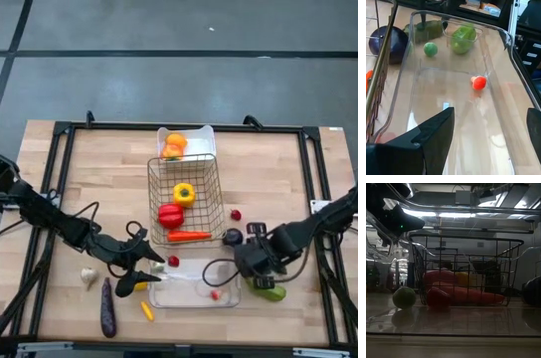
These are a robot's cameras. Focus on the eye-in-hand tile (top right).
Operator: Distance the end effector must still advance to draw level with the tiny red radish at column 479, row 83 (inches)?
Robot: 7.5 inches
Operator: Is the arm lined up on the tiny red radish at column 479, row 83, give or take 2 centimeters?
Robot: no
